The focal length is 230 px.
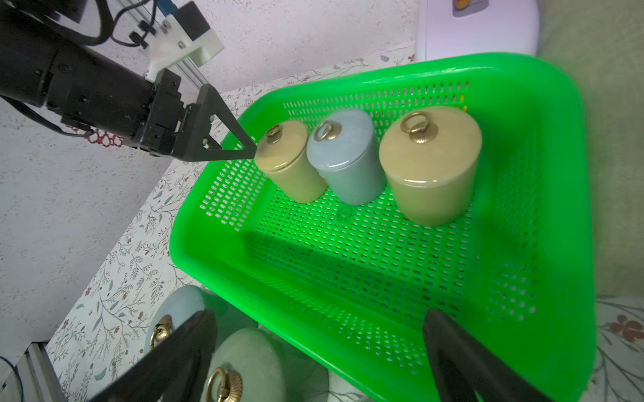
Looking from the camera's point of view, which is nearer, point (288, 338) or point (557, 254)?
point (557, 254)

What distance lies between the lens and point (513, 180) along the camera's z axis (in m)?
0.20

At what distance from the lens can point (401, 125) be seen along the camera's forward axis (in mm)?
202

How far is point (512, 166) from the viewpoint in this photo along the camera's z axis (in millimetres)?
204

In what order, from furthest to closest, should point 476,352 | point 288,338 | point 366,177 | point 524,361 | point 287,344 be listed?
point 366,177 > point 287,344 > point 288,338 > point 524,361 > point 476,352

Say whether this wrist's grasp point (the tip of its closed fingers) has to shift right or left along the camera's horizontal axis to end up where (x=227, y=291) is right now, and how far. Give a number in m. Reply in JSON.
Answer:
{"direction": "left", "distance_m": 0.083}

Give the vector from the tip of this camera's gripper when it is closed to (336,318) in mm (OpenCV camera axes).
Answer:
(15, 49, 102)

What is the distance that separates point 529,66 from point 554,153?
0.09 metres

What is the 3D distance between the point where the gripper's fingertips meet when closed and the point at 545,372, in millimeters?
107

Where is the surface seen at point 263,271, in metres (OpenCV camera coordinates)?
(-0.073, 0.091, 0.294)

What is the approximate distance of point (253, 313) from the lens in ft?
0.59

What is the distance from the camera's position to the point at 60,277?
0.53 metres

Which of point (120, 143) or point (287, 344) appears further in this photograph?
point (120, 143)

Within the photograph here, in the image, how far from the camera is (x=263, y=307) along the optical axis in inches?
7.03

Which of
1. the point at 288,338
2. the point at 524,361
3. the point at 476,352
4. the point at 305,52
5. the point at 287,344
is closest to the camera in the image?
the point at 476,352

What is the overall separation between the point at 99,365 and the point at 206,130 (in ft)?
1.47

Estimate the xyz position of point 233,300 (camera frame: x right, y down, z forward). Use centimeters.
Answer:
(-7.3, 8.3, 19.3)

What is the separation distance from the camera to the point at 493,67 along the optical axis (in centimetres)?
20.0

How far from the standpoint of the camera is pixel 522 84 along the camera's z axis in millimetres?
186

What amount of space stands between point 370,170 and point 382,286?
0.386 ft

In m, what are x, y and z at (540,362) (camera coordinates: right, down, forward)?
(0.106, 0.074, 0.108)

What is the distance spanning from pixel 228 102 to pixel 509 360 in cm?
74.3

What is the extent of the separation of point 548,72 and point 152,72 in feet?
1.07

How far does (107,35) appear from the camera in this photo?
17.5 cm

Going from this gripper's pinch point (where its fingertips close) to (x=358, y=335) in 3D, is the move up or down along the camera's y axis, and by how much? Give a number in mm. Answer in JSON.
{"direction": "down", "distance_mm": 48}
